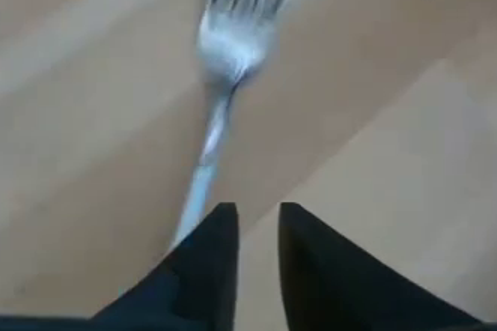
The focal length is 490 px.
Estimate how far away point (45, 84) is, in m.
0.156
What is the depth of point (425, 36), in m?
0.192
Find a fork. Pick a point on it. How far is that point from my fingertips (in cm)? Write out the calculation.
Where the fingertips would meet: at (254, 226), depth ≈ 11.0 cm
Fork: at (235, 33), depth ≈ 17.3 cm
Ahead = object depth - fingertip depth = 17.3 - 11.0 = 6.3 cm
Right of the fingertips ≈ -0.1 cm
Down from the fingertips ≈ -5.7 cm
Straight-line distance = √(ahead² + right² + down²) = √(6.3² + (-0.1)² + (-5.7)²) = 8.5 cm
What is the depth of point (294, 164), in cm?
17.3
